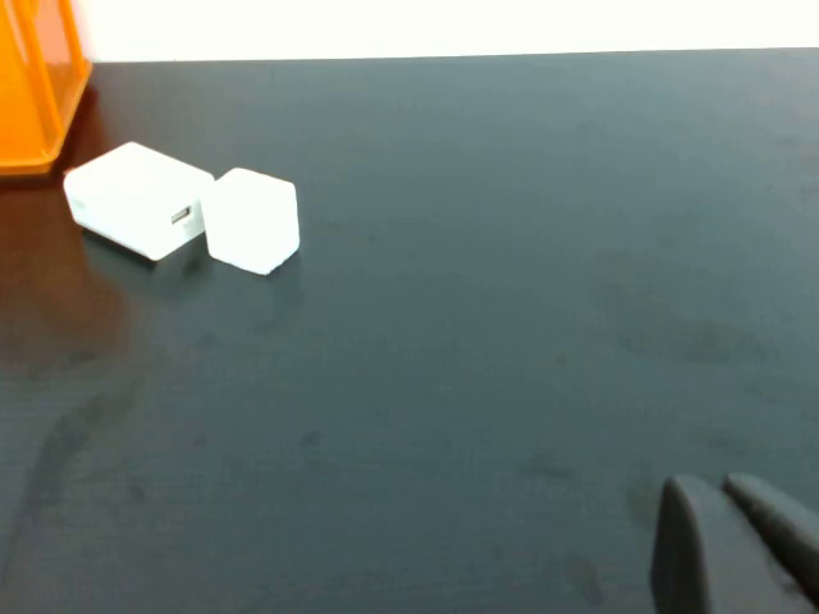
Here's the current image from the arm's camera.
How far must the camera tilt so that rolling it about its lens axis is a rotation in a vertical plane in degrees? roughly 40 degrees
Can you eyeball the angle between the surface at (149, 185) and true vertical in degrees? roughly 85 degrees
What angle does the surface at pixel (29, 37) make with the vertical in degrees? roughly 3 degrees
